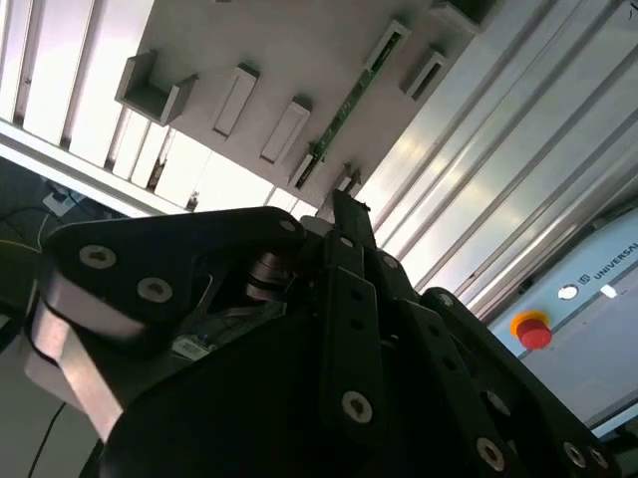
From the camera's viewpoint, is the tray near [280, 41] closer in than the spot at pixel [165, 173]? Yes
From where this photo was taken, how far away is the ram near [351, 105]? Estimated at 29 cm.
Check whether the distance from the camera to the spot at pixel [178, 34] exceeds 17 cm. Yes
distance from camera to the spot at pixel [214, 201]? The spot at pixel [214, 201] sits about 37 cm away.
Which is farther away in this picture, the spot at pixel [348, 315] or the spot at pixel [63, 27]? The spot at pixel [63, 27], it's more distant.
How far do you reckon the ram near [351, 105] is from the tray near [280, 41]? Best guess: 7 cm.
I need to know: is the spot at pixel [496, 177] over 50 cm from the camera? No
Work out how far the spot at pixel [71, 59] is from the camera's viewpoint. Roughly 31 cm.
